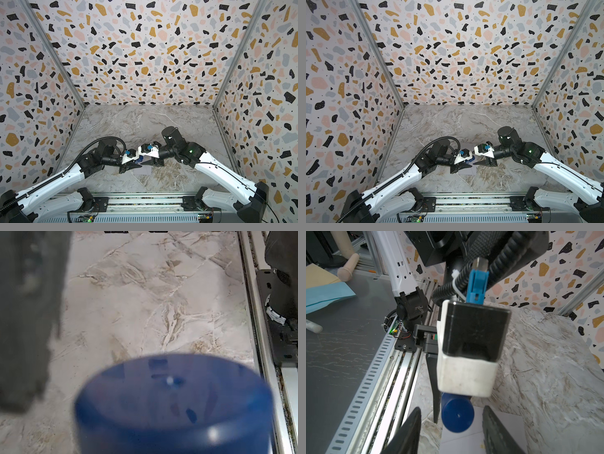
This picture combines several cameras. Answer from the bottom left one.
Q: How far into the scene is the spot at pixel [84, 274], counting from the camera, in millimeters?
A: The spot at pixel [84, 274] sits about 550 mm away.
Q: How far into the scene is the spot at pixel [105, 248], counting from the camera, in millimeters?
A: The spot at pixel [105, 248] sits about 602 mm away.
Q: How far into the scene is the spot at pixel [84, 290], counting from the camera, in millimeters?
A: The spot at pixel [84, 290] sits about 518 mm away.
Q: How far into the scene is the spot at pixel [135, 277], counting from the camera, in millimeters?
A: The spot at pixel [135, 277] sits about 526 mm away.
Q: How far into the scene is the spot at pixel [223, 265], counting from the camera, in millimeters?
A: The spot at pixel [223, 265] sits about 523 mm away.
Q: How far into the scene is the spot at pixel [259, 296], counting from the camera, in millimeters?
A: The spot at pixel [259, 296] sits about 450 mm away.
